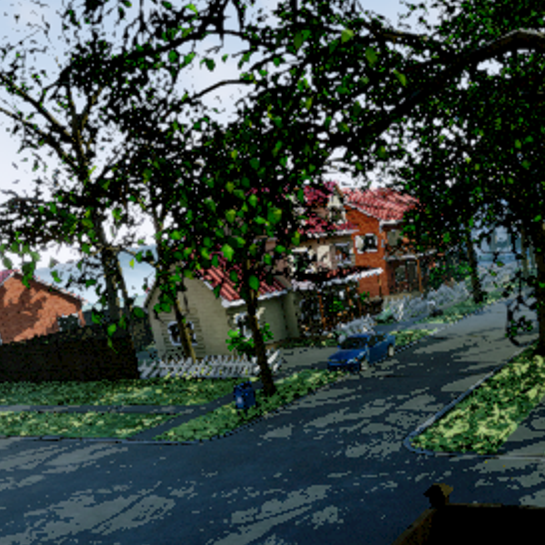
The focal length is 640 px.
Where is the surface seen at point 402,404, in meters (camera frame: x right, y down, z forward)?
(4.59, 4.67, 21.71)

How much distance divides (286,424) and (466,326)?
18650 millimetres

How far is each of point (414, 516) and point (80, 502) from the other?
9621mm

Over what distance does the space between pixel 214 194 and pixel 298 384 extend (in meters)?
20.9

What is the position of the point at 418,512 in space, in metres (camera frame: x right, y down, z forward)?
(3.09, 5.10, 12.64)

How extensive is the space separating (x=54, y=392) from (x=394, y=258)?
2848 cm

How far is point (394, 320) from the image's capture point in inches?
1653

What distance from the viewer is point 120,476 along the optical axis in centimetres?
1923

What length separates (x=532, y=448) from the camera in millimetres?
15062

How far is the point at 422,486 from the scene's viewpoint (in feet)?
46.0

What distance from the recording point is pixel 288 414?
23156 millimetres

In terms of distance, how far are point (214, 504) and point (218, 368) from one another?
639 inches

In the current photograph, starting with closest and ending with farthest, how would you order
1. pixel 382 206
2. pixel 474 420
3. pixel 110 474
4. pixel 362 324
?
pixel 474 420 → pixel 110 474 → pixel 362 324 → pixel 382 206

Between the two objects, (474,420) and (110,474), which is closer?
(474,420)

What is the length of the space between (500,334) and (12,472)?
23.2m

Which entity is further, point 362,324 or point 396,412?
point 362,324

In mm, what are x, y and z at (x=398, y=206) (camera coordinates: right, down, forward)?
(11571, -5511, 58808)

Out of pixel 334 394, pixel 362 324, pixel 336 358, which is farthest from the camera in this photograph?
pixel 362 324

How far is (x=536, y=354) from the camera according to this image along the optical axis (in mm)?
25369

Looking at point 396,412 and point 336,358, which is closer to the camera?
point 396,412

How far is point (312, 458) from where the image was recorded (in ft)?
57.7

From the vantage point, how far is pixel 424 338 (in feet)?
115

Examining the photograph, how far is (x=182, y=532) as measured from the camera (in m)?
14.1
